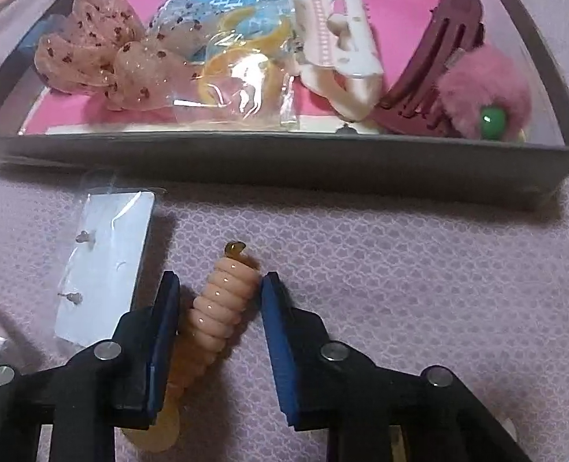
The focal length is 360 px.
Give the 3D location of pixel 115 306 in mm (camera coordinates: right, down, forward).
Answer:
(-60, 29, 116)

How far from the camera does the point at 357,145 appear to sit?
4.07 inches

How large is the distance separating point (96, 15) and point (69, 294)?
0.16 m

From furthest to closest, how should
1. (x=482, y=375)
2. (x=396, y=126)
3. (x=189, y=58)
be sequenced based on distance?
(x=189, y=58), (x=396, y=126), (x=482, y=375)

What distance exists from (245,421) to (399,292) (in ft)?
0.22

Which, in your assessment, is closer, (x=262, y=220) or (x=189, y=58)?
(x=262, y=220)

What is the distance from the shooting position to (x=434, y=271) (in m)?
0.12

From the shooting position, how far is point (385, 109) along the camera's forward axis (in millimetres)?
134

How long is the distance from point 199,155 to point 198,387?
82 millimetres

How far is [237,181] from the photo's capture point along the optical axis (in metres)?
0.13

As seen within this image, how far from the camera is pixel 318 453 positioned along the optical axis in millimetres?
101

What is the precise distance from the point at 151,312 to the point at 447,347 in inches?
3.75

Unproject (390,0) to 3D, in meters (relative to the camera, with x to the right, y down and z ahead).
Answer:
(0.072, -0.138, 0.179)

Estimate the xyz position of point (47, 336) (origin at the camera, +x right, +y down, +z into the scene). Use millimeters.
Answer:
(-98, 49, 122)

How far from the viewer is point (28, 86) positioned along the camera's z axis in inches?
7.24

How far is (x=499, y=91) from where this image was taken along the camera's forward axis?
10.3 centimetres

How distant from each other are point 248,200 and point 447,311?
8.5 centimetres

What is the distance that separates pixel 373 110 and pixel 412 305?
7.7 cm

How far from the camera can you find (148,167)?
0.436 feet

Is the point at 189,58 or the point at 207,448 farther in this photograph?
the point at 189,58

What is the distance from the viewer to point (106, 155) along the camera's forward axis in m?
0.13

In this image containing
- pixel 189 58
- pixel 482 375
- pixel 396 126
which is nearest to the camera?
pixel 482 375

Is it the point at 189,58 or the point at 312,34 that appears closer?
the point at 312,34
